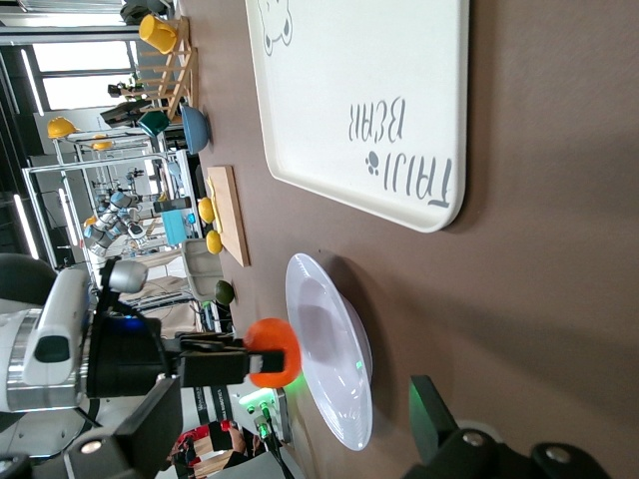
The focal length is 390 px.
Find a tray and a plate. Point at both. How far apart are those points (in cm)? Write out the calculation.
Tray: at (362, 90), depth: about 30.2 cm
Plate: at (324, 321), depth: about 47.5 cm
Difference in the image plane: about 21.9 cm
Depth difference = 47.5 - 30.2 = 17.3 cm
Straight-line distance = sqrt(difference in the image plane^2 + depth difference^2) = sqrt(21.9^2 + 17.3^2) = 27.9 cm
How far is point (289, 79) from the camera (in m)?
0.44
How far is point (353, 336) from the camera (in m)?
0.34
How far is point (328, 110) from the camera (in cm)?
36.1
